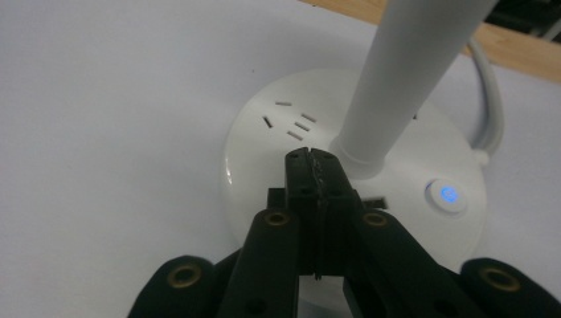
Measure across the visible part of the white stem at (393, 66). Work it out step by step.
True size ≈ 2.2 cm
Endpoints: (369, 50), (430, 92)
Apparent size = sqrt((430 - 369)^2 + (92 - 50)^2) = 74 px
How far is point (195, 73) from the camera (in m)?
0.189
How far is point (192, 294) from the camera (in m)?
0.052
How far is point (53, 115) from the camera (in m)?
0.162
